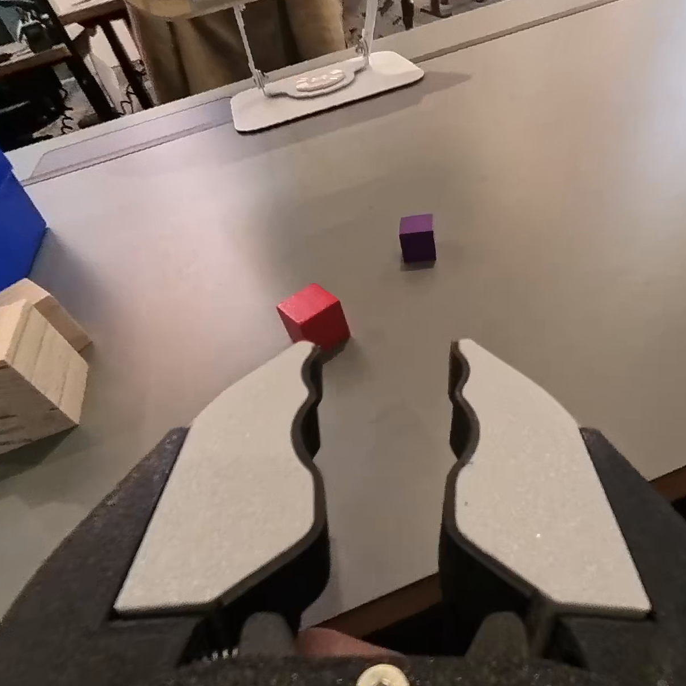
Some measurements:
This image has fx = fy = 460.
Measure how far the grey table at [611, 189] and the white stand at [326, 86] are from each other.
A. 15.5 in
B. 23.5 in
A
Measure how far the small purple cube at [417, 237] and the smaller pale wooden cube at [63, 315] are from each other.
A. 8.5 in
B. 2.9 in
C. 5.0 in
A
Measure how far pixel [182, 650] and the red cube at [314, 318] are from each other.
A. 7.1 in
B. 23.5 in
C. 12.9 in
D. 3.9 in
A
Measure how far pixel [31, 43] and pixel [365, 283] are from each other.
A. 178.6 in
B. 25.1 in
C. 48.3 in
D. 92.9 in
D
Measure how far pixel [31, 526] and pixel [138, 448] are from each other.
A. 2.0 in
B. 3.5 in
A
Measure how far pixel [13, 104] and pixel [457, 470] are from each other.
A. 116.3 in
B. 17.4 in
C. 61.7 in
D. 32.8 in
A
